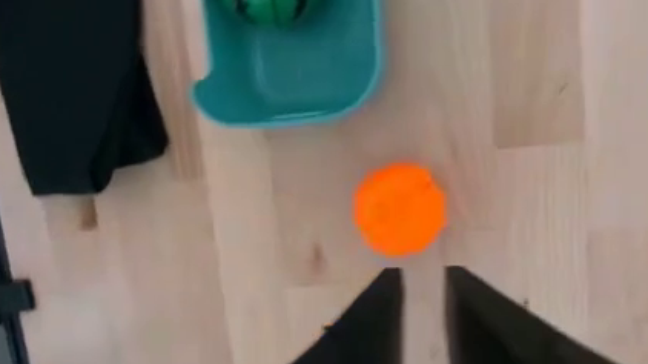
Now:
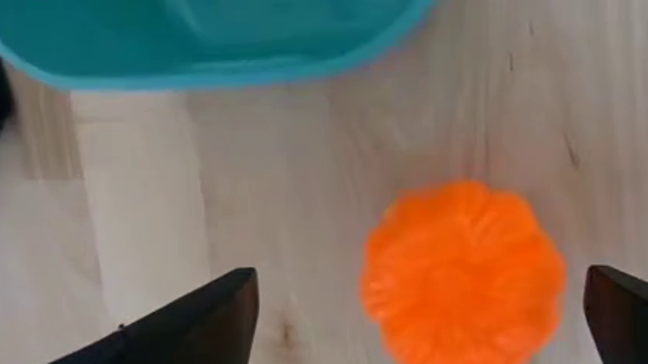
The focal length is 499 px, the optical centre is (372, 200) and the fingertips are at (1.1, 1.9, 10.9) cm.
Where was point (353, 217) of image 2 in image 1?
[350, 189]
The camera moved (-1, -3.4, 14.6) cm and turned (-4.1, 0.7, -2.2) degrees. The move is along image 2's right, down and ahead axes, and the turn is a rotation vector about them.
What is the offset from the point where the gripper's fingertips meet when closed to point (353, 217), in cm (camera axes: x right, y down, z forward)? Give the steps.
Match in image 1: (350, 189)
Lens distortion: small
Corrected for the turn = (350, 189) rotated by (4.1, -0.7, 2.2) degrees = (345, 152)
Shift in y = 152 - 217 = -65 px
Pixels from centre = 152 - 200 = -48 px
Depth = (focal length * move down - pixels from centre * move ahead) / shift = (499 * (-3.4) - (-48) * 14.6) / (-65) = (-1696.6 - (-700.8)) / (-65) = -995.8 / (-65) = 15.3 cm
Right of the camera = (x - centre x) * depth / focal length = (353 - 372) * 15.3 / 499 = -0.6 cm
Down from the camera = (y - centre y) * depth / focal length = (217 - 200) * 15.3 / 499 = 0.5 cm
Offset = (right, down, depth) - fingertips = (-0.6, 0.5, 15.3) - (1.1, 1.9, 10.9) = (-1.7, -1.4, 4.4) cm
Would closing now pinch that exact spot? no
